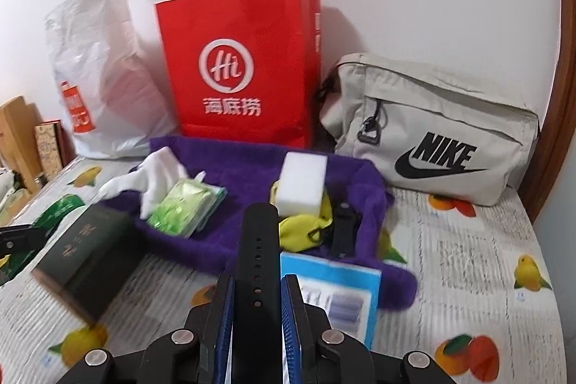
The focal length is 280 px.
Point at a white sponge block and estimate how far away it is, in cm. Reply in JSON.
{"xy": [303, 170], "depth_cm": 32.0}
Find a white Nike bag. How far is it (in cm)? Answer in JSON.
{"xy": [436, 131], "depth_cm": 31.0}
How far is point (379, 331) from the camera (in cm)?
23.2
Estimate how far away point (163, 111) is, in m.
0.469
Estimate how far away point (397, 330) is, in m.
0.229
